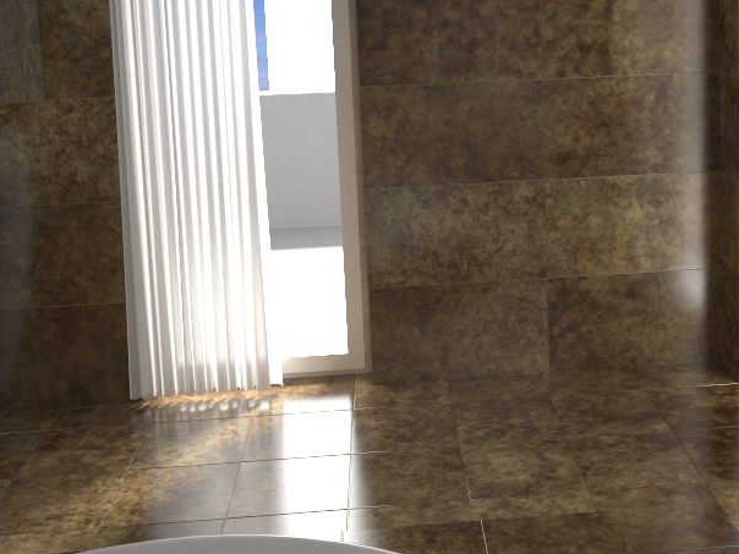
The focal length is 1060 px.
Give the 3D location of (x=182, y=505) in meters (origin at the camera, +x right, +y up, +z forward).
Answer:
(-0.51, -0.62, 3.16)

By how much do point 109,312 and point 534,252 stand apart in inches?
58.6

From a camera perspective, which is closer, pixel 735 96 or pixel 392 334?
pixel 735 96

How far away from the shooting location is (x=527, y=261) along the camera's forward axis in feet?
12.4

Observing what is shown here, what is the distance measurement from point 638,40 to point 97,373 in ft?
7.25

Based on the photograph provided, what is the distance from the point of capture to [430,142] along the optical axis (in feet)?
12.0

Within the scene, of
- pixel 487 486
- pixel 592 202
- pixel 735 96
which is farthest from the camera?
pixel 592 202

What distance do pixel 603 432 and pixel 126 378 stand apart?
1.66 m

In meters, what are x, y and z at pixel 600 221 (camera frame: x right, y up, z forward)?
(0.82, 0.19, 3.73)

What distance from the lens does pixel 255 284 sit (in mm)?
3736

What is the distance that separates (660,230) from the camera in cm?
374

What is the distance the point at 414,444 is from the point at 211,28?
1.50 metres

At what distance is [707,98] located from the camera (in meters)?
3.60

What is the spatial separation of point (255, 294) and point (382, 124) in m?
0.73

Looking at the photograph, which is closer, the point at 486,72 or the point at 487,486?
the point at 487,486

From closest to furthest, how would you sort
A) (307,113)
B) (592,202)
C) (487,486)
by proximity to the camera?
(487,486), (592,202), (307,113)

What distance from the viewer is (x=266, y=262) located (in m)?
3.77

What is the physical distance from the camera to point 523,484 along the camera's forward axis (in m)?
3.12

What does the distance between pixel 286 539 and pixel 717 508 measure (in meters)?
1.18

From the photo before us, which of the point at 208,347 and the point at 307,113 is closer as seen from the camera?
the point at 208,347

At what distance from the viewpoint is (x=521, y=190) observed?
370cm

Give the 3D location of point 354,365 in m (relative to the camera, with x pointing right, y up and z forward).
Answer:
(-0.05, -0.31, 3.99)

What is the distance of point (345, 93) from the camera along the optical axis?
3707 millimetres
